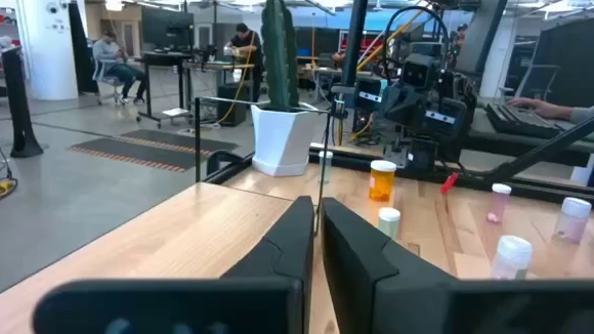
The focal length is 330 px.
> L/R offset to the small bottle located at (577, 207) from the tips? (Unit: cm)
right by 33.2
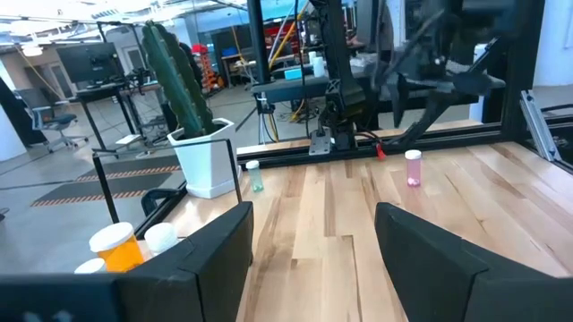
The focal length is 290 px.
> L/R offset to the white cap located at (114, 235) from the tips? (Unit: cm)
left by 21.0
